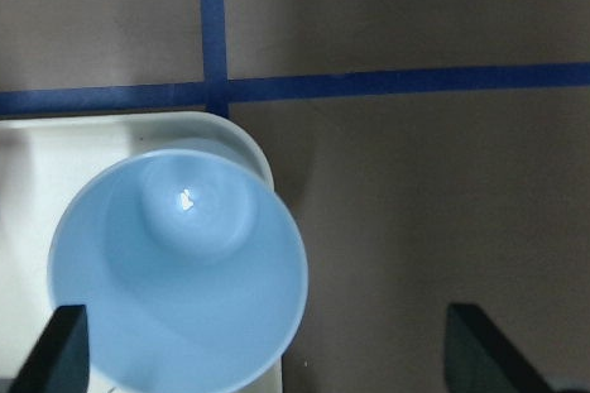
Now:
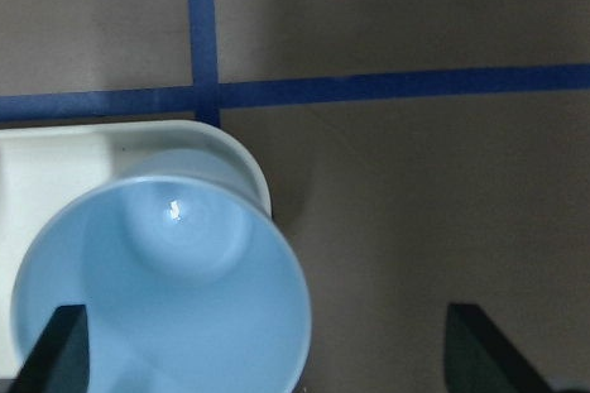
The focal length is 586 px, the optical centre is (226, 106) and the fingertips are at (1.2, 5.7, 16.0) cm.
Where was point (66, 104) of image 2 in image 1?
[90, 97]
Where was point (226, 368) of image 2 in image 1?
[232, 333]
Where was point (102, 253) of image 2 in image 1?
[122, 232]
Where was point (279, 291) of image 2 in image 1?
[280, 266]
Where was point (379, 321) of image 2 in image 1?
[376, 301]
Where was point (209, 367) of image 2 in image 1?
[216, 332]
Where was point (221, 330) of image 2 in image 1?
[228, 301]
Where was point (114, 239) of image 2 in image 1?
[133, 220]
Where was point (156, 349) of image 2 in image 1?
[169, 316]
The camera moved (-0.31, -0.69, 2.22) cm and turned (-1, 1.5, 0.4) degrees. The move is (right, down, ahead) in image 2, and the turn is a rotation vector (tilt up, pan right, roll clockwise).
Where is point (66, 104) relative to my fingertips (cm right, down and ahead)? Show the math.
Match in image 1: (90, 97)
Lens distortion: small
Corrected for the turn = (90, 97) rotated by (1, -1.5, -0.4) degrees = (74, 88)
Disparity in y = 88 − 104 = -16 px
Pixels from centre = 88 − 106 = -18 px
Depth = (focal length × move down − pixels from centre × move ahead) ÷ disparity = (586 × (-0.69) − (-18) × 2.22) ÷ (-16) = (-404.34 − (-39.96)) ÷ (-16) = -364.38 ÷ (-16) = 22.8 cm
Right of the camera = (x − centre x) × depth ÷ focal length = (66 − 226) × 22.8 ÷ 586 = -6.2 cm
Down from the camera = (y − centre y) × depth ÷ focal length = (104 − 106) × 22.8 ÷ 586 = -0.1 cm
From the fingertips = (right, down, depth) − fingertips = (-6.2, -0.1, 22.8) − (1.2, 5.7, 16.0) = (-7.4, -5.8, 6.8) cm
Is that point where the fingertips would close? no
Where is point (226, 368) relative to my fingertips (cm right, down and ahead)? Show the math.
Match in image 1: (232, 333)
Lens distortion: small
Corrected for the turn = (232, 333) rotated by (1, -1.5, -0.4) degrees = (218, 321)
Disparity in y = 321 − 368 = -47 px
Pixels from centre = 321 − 106 = 215 px
Depth = (focal length × move down − pixels from centre × move ahead) ÷ disparity = (586 × (-0.69) − 215 × 2.22) ÷ (-47) = (-404.34 − 477.3) ÷ (-47) = -881.64 ÷ (-47) = 18.8 cm
Right of the camera = (x − centre x) × depth ÷ focal length = (226 − 226) × 18.8 ÷ 586 = 0.0 cm
Down from the camera = (y − centre y) × depth ÷ focal length = (368 − 106) × 18.8 ÷ 586 = 8.4 cm
From the fingertips = (right, down, depth) − fingertips = (0.0, 8.4, 18.8) − (1.2, 5.7, 16.0) = (-1.2, 2.7, 2.8) cm
Is that point where the fingertips would close? no
